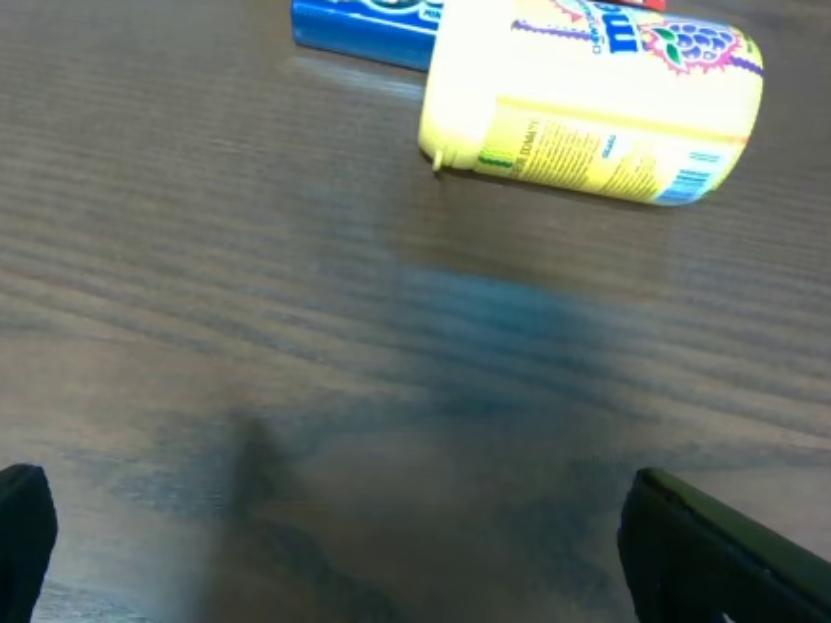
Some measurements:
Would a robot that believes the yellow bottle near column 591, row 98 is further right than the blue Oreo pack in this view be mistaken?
no
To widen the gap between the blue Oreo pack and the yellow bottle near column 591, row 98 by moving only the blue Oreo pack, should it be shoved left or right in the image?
left
